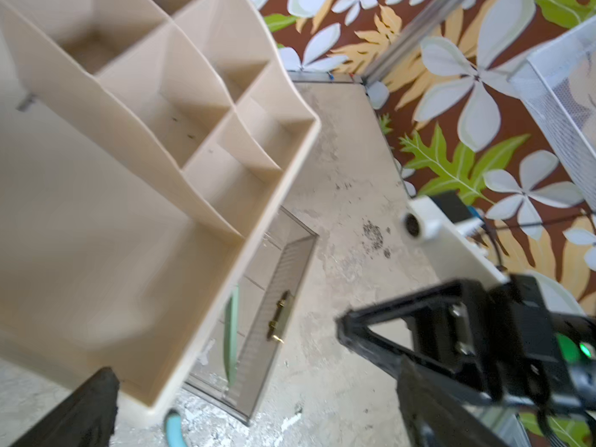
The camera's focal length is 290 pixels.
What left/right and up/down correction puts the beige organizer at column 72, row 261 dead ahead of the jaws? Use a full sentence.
In the wrist camera view, aligning the jaws with the beige organizer at column 72, row 261 takes a move of 92 millimetres to the left and 9 millimetres up.

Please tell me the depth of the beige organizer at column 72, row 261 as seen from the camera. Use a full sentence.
The estimated depth of the beige organizer at column 72, row 261 from the camera is 139 millimetres.

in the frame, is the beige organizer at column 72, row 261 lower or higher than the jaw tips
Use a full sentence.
The beige organizer at column 72, row 261 is higher in the frame.

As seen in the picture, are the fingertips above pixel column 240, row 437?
Yes.

